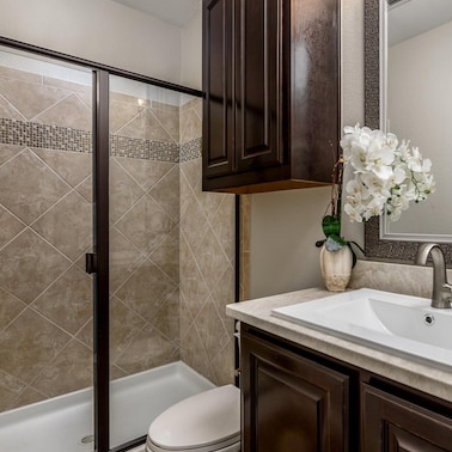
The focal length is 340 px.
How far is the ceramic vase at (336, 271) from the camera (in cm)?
117.9
